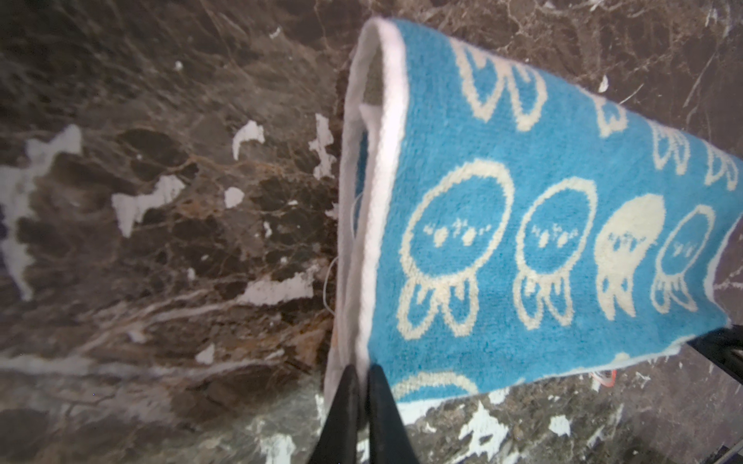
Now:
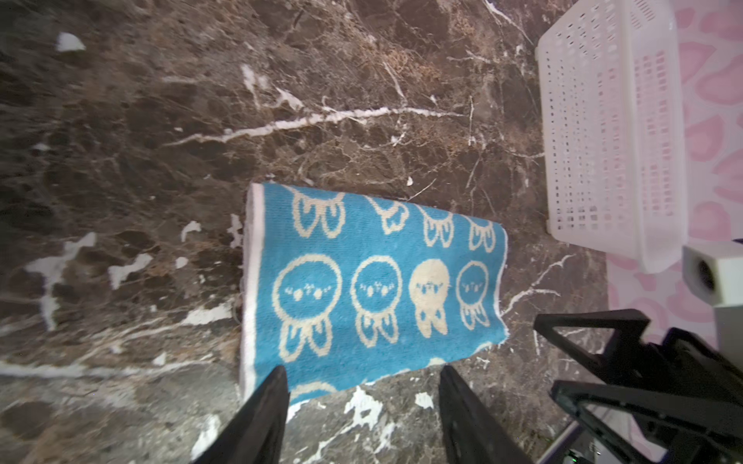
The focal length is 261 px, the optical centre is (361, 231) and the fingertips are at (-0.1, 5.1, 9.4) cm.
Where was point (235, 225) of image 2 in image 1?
[321, 137]
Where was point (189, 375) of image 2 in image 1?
[250, 380]
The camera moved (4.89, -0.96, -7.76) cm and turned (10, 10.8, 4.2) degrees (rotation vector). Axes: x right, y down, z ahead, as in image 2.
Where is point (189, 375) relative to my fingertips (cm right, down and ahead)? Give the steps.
Match in image 1: (250, 380)
Lens distortion: small
With the camera's turn undone = (250, 380) rotated by (-10, -10.8, -4.2) degrees = (181, 483)
Disparity in y = 483 − 375 = 108 px
Pixels from centre = 483 − 231 = 252 px
Depth = (focal length × move down − pixels from centre × move ahead) ÷ disparity = (261 × (-0.96) − 252 × (-7.76)) ÷ 108 = (-250.56 − (-1955.52)) ÷ 108 = 1704.96 ÷ 108 = 15.8 cm
Right of the camera ≈ -10.4 cm
Down from the camera ≈ 8.1 cm
Offset = (right, down, depth) − fingertips = (-10.4, 8.1, 15.8) − (-0.1, 5.1, 9.4) = (-10.3, 3.0, 6.4) cm
Between the fingers? no
